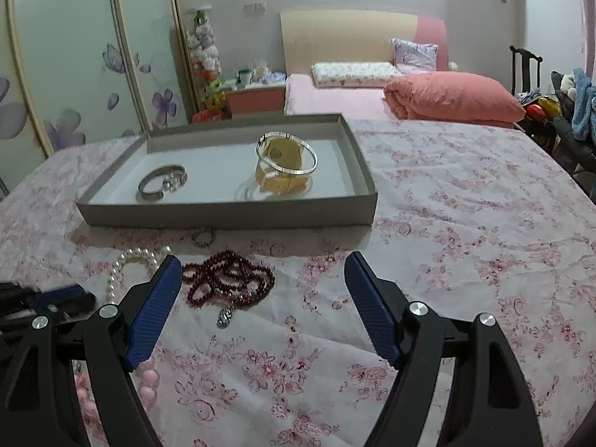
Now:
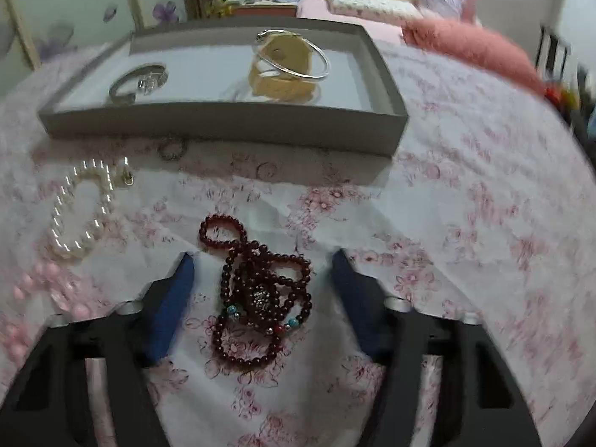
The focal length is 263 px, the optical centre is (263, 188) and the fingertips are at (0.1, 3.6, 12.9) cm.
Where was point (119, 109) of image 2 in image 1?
[151, 206]
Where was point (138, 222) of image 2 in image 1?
[185, 293]
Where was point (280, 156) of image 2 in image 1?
[286, 237]
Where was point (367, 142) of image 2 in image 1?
[350, 217]
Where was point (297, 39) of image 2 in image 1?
[290, 139]
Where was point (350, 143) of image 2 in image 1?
[337, 220]
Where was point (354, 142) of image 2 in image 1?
[340, 219]
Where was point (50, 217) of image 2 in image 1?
[106, 292]
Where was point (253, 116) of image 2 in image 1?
[263, 211]
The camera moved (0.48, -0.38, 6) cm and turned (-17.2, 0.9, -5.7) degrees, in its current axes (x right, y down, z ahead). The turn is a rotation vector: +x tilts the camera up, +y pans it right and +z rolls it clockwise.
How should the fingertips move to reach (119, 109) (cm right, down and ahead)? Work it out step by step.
Same point in image 1: (151, 206)
Lens distortion: too large to triangulate
Depth by eye ≈ 16.6 cm
Right of the camera ≈ -10.6 cm
Down from the camera ≈ -5.8 cm
From the fingertips = (right, down, depth) − fingertips = (-10.6, -5.8, 16.6) − (0.1, 3.6, 12.9) = (-10.7, -9.4, 3.7) cm
Would the fingertips close on that exact spot? no
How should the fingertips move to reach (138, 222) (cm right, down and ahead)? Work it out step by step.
Same point in image 1: (185, 293)
Lens distortion: significant, but it mostly cancels in the depth
Without the rotation = (185, 293) rotated by (17.2, -0.9, 5.7) degrees = (180, 202)
Parallax in x = 180 − 138 = 42 px
Pixels from centre = 180 − 263 = -83 px
Depth = (focal length × move right − pixels from centre × move ahead) ÷ parallax = (263 × 0.48 − (-83) × 6) ÷ 42 = (126.24 − (-498)) ÷ 42 = 624.24 ÷ 42 = 14.9 cm
Right of the camera ≈ -7.8 cm
Down from the camera ≈ 2.1 cm
From the fingertips = (right, down, depth) − fingertips = (-7.8, 2.1, 14.9) − (0.1, 3.6, 12.9) = (-7.9, -1.5, 2.0) cm
Would the fingertips close on that exact spot? no
